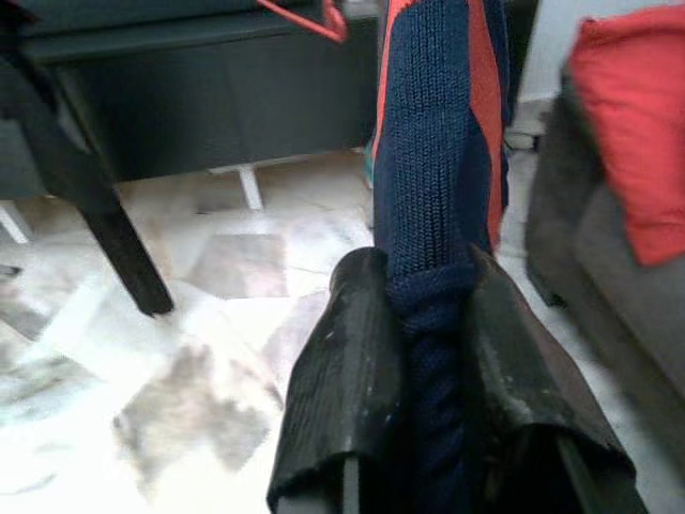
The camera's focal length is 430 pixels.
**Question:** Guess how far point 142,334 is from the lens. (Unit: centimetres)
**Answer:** roughly 103.9 cm

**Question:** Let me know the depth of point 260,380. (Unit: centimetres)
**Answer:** roughly 92.6 cm

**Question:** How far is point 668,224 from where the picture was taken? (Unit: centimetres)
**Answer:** roughly 57.4 cm

